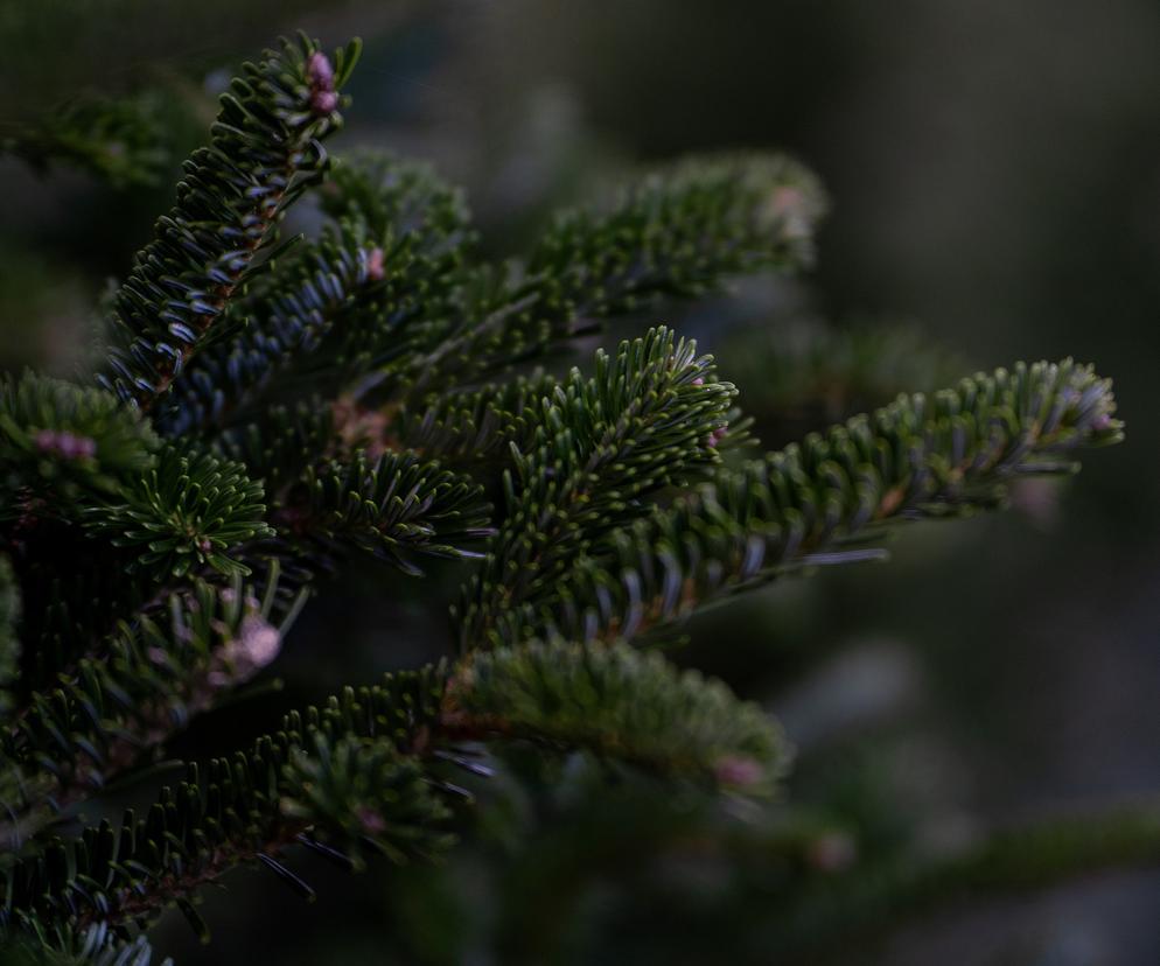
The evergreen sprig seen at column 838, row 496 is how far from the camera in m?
0.282
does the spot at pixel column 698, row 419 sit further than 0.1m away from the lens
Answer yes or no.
Yes.
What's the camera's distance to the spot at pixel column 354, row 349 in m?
0.299
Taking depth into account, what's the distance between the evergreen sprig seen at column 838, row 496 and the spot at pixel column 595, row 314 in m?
0.065
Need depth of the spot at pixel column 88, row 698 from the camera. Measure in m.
0.252
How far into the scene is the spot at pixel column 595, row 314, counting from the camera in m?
0.316
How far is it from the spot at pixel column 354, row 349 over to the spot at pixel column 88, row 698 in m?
0.083
